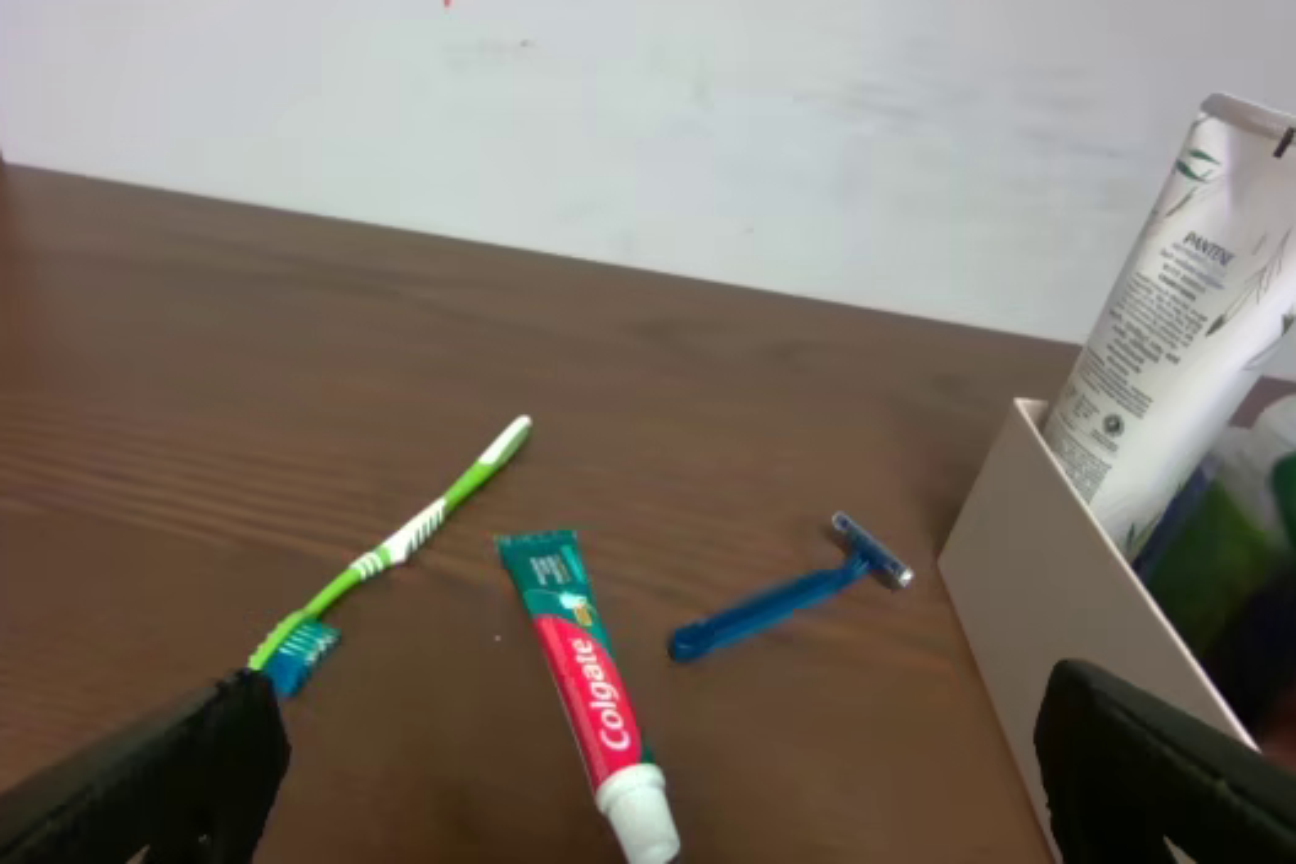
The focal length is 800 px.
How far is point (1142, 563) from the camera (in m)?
0.293
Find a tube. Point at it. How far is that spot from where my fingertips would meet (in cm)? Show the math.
Where the fingertips would meet: pixel (635, 706), depth: about 9.5 cm
Tube: pixel (1282, 185), depth: about 23.4 cm
Ahead = object depth - fingertip depth = 23.4 - 9.5 = 13.9 cm
Right of the fingertips: about 19.1 cm
Down from the fingertips: about -10.5 cm
Distance = sqrt(ahead^2 + right^2 + down^2) = sqrt(13.9^2 + 19.1^2 + (-10.5)^2) = 25.9 cm
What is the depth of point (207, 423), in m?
0.384
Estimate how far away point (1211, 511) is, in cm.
27.1
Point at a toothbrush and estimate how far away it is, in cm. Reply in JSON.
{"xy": [300, 641], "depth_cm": 27.7}
